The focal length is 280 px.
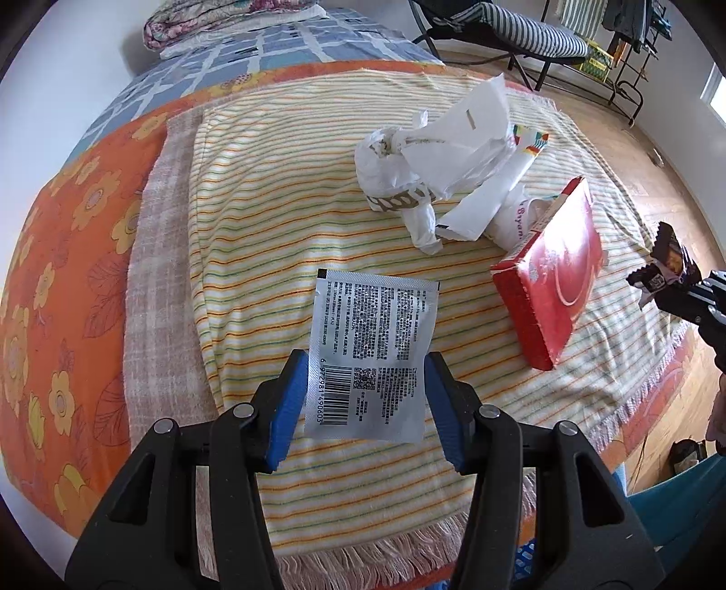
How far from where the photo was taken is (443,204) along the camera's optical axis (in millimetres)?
209

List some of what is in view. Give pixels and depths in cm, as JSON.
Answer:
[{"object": "crumpled white plastic bag", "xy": [436, 168], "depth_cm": 14.8}, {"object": "red medicine box", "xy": [554, 272], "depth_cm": 13.9}, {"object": "barcode", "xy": [337, 396], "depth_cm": 11.9}, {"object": "striped towel", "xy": [272, 236], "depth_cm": 18.5}]

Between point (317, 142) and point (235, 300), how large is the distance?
0.160 meters

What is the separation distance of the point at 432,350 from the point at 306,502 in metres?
0.115

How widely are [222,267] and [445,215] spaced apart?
0.522 ft

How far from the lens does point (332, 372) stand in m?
0.121

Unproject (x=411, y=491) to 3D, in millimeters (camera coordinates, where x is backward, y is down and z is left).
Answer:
(-125, 115, -26)

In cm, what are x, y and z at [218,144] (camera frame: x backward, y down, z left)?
(-22.8, -14.3, 14.7)

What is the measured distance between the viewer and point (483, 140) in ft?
0.425

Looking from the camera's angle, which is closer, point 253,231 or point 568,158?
point 253,231

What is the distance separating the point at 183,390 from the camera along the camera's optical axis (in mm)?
140

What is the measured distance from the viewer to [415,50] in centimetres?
48.0

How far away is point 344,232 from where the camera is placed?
18.9 cm

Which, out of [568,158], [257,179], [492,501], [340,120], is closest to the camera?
[492,501]

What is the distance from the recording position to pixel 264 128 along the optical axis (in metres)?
0.240

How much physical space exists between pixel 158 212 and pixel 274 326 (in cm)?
16.9

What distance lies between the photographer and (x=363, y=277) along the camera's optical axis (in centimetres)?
13.0

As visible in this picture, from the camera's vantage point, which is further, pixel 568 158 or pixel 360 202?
pixel 568 158
